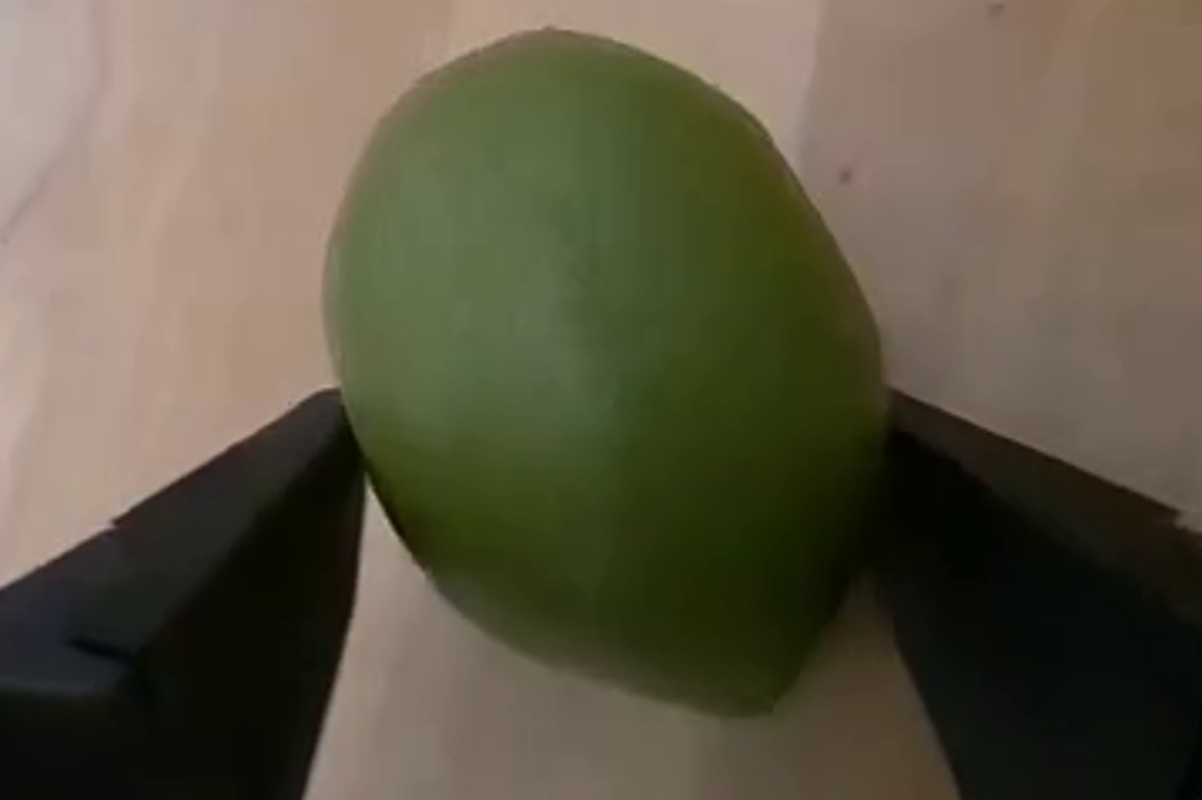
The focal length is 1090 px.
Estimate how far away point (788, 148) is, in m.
0.120
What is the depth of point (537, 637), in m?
0.087
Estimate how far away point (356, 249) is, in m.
0.089
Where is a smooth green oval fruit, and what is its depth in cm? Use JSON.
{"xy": [607, 336], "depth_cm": 7.6}
